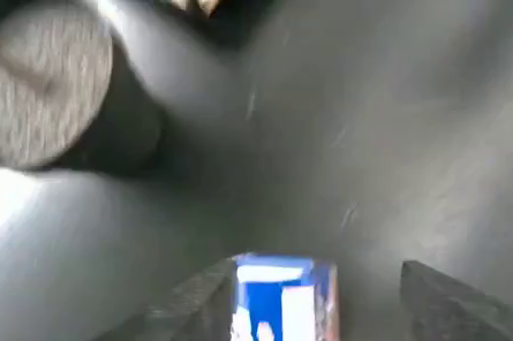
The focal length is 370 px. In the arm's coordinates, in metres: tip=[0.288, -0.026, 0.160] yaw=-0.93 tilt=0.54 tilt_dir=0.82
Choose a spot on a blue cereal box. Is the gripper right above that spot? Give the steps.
Blue cereal box: at (281, 334)
Spot straight below the gripper: (325, 278)
Offset right in the image: about -0.017 m
Offset up in the image: about -0.022 m
Image right, in the arm's axes = (cos(yaw), sin(yaw)) = (cos(-0.93), sin(-0.93)) = (0.598, -0.802)
Image up, in the arm's axes = (-sin(yaw), cos(yaw)) = (0.802, 0.598)
Move = offset right * image right + offset up * image up = -0.017 * (0.598, -0.802) + (-0.022) * (0.802, 0.598) = (-0.028, 0.000) m
New position = tip + move = (0.288, -0.026) + (-0.028, 0.000) = (0.260, -0.026) m
Distance to move = sqrt((-0.028)^2 + 0.000^2) = 0.028 m
Lined up (within 0.02 m)? 0.028 >= 0.02, so no
